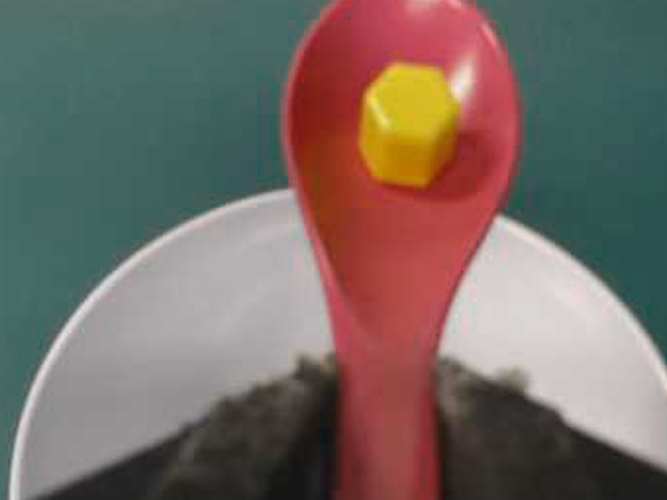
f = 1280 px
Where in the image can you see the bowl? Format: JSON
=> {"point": [179, 336]}
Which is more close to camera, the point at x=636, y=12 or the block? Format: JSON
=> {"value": "block"}
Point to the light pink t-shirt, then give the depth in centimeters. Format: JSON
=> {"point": null, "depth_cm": null}
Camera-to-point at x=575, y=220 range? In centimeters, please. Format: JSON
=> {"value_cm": 40.5}
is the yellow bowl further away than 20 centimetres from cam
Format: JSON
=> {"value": null}
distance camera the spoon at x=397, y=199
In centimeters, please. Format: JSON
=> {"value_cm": 16.6}
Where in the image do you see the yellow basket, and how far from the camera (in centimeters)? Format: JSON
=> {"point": null, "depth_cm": null}
